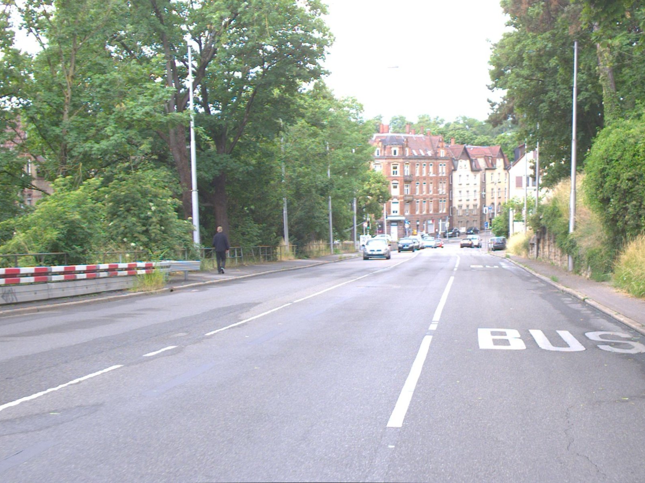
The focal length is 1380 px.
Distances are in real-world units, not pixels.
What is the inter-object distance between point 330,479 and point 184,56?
50.0 meters

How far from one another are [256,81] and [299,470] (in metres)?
55.8

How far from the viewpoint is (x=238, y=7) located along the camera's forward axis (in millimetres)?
54669

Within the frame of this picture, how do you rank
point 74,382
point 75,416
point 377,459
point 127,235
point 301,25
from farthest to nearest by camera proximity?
point 301,25, point 127,235, point 74,382, point 75,416, point 377,459

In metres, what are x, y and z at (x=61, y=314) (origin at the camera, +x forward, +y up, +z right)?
(25.70, -1.35, -4.88)

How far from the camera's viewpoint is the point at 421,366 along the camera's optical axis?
15.8 metres

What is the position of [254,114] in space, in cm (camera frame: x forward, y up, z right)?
(6615, 607, -324)

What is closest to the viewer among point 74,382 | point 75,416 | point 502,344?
point 75,416

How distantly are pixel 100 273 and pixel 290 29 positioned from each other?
3115 centimetres

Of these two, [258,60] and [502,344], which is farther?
[258,60]

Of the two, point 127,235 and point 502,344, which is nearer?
point 502,344

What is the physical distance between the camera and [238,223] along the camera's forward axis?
2601 inches

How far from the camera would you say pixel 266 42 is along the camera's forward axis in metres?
60.3

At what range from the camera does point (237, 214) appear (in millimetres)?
66029

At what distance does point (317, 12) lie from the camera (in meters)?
61.1

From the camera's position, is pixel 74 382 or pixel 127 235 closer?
pixel 74 382

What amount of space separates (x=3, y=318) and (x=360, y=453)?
15311 millimetres

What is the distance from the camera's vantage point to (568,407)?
12.3m

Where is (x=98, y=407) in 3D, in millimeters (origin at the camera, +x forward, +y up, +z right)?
(11646, -1393, -1892)

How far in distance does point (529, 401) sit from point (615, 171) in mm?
29239

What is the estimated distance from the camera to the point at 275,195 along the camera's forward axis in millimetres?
72565

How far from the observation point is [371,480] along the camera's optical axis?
28.3ft

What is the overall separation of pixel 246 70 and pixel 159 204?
18117mm
